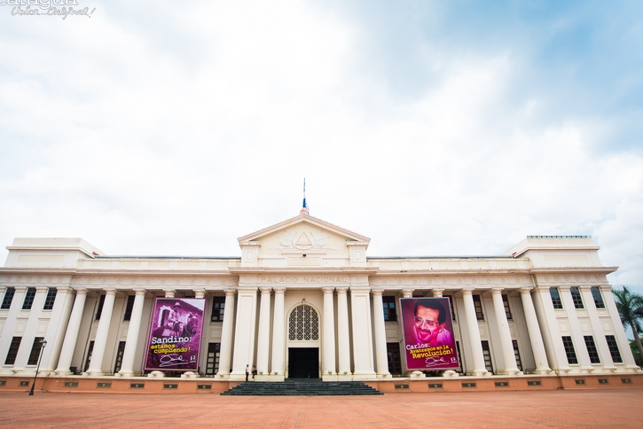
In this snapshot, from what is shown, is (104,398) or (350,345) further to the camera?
(350,345)

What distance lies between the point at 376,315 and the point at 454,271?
7.09 meters

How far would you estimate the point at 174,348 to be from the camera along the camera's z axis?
25266 mm

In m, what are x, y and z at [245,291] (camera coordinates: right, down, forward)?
(-5.70, 5.75, 26.61)

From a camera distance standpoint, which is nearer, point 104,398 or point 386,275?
point 104,398

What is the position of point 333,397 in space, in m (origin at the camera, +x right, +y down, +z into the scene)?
(0.62, 10.18, 20.03)

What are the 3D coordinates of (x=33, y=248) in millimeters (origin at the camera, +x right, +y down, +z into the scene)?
(-23205, 2790, 28187)

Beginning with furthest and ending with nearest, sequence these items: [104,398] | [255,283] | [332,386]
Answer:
[255,283] > [332,386] > [104,398]

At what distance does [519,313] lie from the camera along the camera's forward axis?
30.0m

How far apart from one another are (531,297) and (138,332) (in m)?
31.2

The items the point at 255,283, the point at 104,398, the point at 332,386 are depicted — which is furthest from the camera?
the point at 255,283

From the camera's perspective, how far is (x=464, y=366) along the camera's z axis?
28182 millimetres

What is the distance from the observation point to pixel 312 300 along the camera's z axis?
1108 inches

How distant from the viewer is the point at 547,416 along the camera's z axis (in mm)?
9585

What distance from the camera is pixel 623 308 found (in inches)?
1222

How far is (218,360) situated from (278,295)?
7.30m

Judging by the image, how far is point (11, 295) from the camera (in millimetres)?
27311

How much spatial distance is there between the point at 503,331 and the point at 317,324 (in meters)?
14.0

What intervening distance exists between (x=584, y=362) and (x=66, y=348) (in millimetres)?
37699

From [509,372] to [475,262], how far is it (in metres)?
8.12

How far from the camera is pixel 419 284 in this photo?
28.5 meters

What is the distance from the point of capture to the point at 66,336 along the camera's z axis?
86.2 feet

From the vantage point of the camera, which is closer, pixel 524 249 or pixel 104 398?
pixel 104 398
